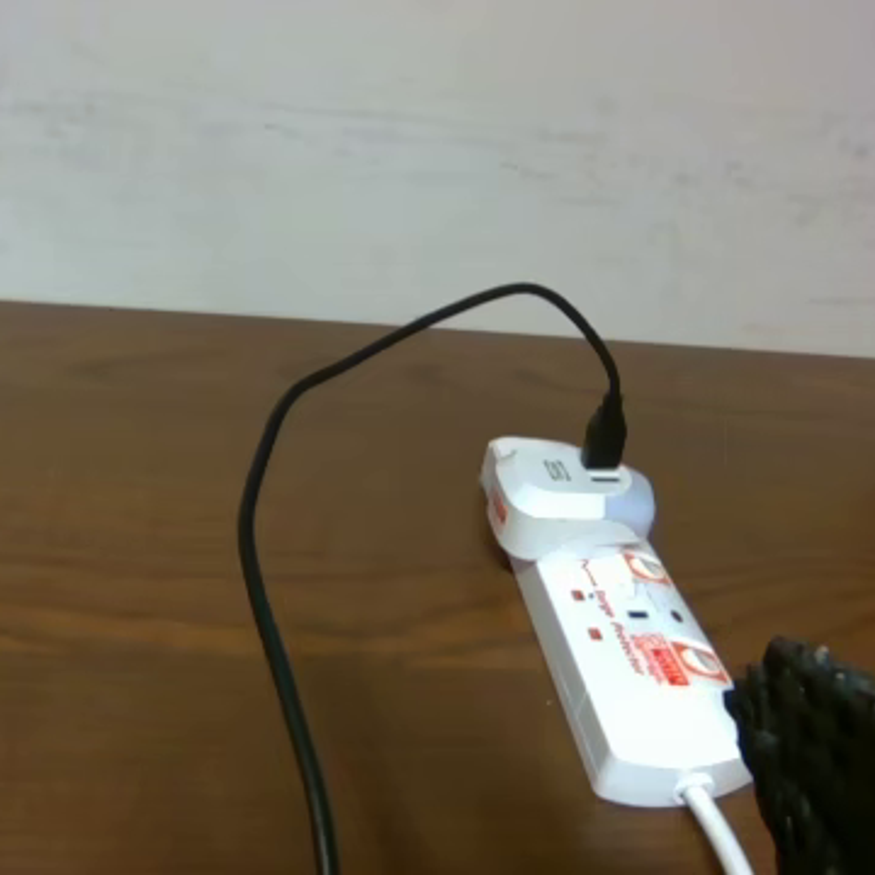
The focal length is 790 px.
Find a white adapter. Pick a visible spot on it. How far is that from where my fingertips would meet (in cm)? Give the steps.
Where the fingertips would meet: at (333, 723), depth ≈ 9.5 cm
White adapter: at (642, 679), depth ≈ 30.1 cm
Forward = object depth - fingertip depth = 30.1 - 9.5 = 20.6 cm
Right of the fingertips ≈ 11.8 cm
Down from the fingertips ≈ 5.9 cm
Total distance = sqrt(forward^2 + right^2 + down^2) = sqrt(20.6^2 + 11.8^2 + 5.9^2) = 24.5 cm
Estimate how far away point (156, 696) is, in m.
0.30
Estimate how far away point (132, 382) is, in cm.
53.2
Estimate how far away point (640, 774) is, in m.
0.27
